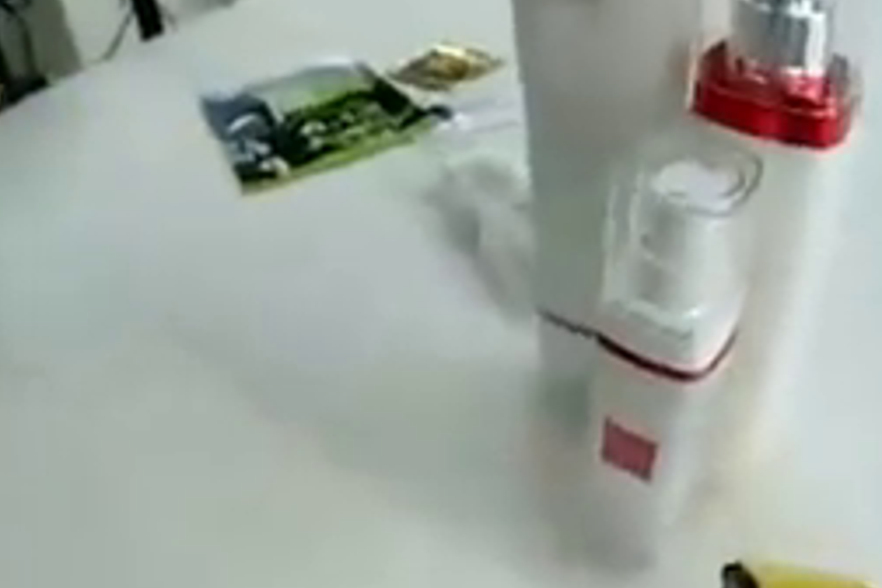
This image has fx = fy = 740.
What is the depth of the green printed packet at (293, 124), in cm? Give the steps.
True size: about 12.6 cm
Opposite edges: (221, 147), (408, 88)
Size in pixels = sqrt((408 - 221)^2 + (147 - 88)^2) = 196 px
Distance = focal length * true size / size in pixels = 740 * 12.6 / 196 = 47.6 cm
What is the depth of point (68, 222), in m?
0.421
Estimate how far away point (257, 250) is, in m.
0.360
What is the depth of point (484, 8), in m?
0.605
